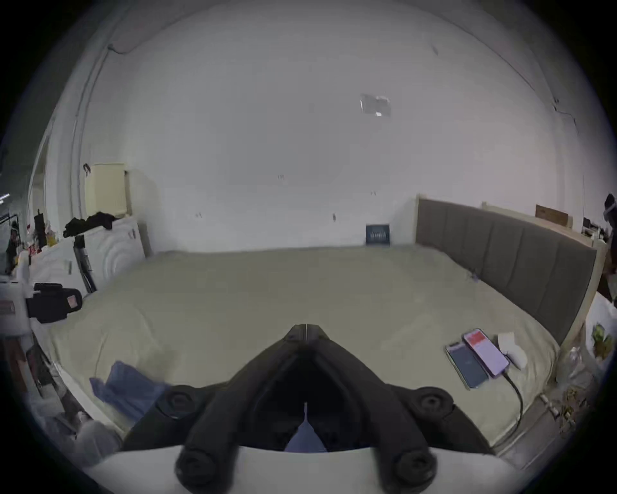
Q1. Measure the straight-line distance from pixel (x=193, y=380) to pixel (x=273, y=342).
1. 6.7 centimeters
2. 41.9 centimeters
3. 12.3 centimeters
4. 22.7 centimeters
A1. 4

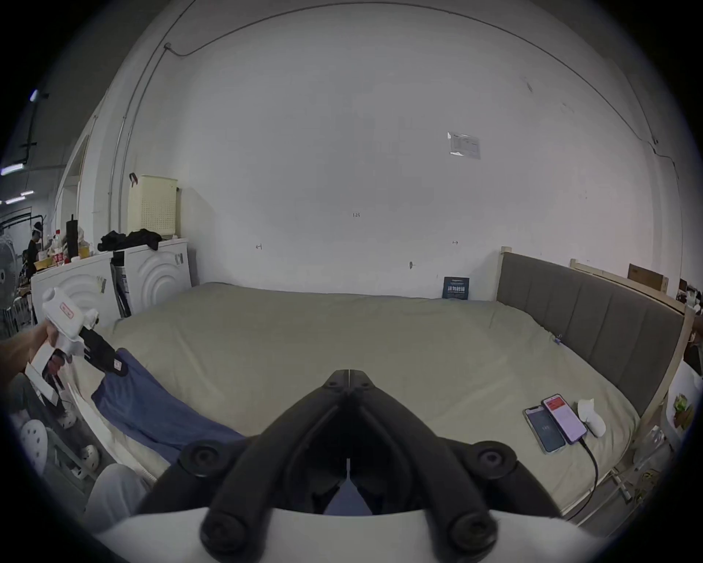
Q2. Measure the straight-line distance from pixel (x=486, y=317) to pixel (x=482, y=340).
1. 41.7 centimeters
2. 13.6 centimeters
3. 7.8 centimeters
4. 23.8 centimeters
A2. 4

